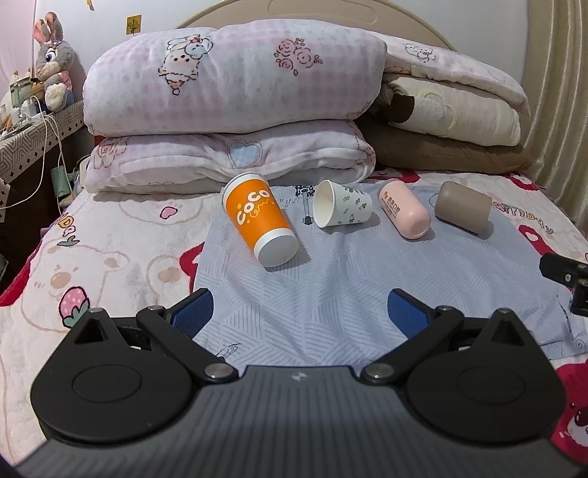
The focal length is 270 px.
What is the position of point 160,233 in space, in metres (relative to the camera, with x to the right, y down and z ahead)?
(-0.231, 0.008, 0.424)

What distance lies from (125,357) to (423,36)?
1182mm

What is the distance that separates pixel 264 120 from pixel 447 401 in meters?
0.502

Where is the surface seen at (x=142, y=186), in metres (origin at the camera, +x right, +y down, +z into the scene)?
(-0.314, -0.085, 0.490)

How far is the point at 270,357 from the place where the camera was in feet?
0.834

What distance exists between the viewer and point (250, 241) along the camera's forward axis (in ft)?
1.147

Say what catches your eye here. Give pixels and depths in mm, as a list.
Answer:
- orange cup (260, 219): 350 mm

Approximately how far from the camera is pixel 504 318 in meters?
0.073

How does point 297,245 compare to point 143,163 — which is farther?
point 143,163

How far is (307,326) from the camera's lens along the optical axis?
28.5 cm

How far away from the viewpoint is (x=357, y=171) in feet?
1.791

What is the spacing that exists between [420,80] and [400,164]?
22.8 centimetres

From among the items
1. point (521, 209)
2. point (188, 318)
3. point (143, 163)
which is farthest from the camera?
point (521, 209)

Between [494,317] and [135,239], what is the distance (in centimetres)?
47.8

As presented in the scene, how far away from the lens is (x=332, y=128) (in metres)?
0.511

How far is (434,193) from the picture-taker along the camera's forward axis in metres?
0.544

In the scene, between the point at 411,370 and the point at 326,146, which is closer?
the point at 411,370

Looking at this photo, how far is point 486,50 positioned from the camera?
82.6 cm
